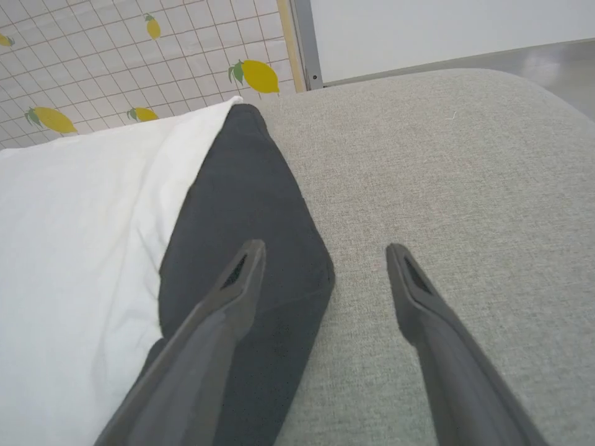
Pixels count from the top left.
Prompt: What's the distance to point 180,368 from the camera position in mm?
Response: 64

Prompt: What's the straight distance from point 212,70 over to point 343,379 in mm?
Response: 758

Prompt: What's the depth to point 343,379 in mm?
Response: 134

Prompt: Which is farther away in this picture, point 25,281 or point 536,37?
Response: point 536,37

